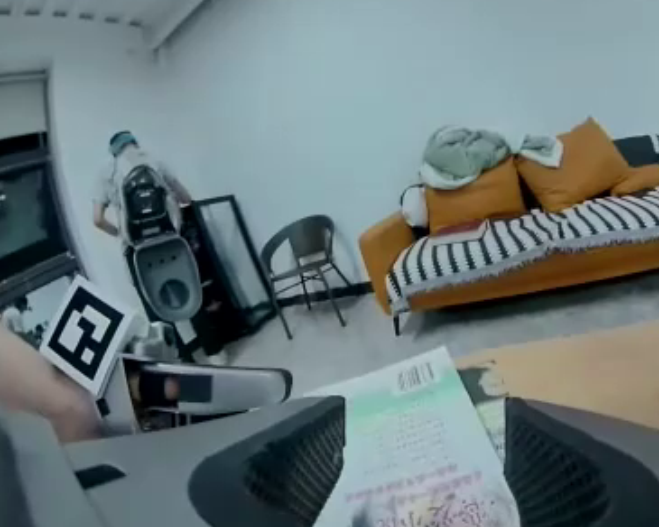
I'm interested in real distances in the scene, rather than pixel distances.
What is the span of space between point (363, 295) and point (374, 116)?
4.125 feet

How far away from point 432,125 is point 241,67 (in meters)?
1.58

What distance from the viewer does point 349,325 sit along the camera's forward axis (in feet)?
5.58

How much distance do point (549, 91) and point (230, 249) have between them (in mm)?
2625

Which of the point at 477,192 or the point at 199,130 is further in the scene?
the point at 199,130

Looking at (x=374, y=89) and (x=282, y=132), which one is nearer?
(x=374, y=89)

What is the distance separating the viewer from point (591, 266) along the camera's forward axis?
27.17 inches

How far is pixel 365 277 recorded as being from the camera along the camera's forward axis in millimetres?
2017

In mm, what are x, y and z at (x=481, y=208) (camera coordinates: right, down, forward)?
(744, -285, 1206)

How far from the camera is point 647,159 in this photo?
0.75 meters

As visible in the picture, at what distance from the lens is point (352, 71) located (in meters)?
1.55

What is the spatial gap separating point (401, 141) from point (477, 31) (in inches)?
31.40

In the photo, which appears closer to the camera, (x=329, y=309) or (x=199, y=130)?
(x=329, y=309)

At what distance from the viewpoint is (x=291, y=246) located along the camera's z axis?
6.972ft

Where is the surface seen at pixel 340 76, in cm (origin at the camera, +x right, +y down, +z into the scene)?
(0.7, -120.1, 160.0)

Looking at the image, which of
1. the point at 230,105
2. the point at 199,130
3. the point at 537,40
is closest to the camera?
the point at 537,40

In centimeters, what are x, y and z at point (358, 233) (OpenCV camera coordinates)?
(19.7, -20.9, 192.1)

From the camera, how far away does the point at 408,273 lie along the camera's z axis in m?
1.09

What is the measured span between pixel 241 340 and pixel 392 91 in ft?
7.00

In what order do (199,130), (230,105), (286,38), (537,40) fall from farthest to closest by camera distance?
(199,130), (230,105), (286,38), (537,40)

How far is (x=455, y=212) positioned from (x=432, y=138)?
42.6 centimetres

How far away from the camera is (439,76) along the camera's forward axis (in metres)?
1.30

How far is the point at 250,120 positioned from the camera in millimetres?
2052
